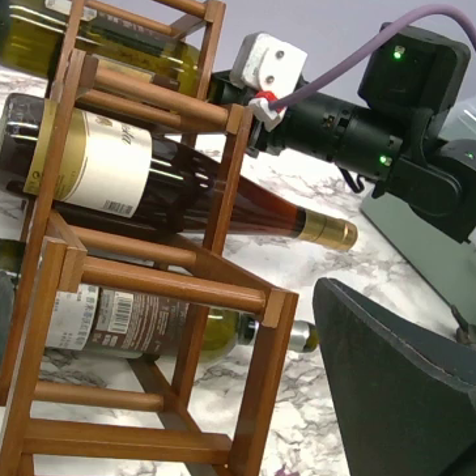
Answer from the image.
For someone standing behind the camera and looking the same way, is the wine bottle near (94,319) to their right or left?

left

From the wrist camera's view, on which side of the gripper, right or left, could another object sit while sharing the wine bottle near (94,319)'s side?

left

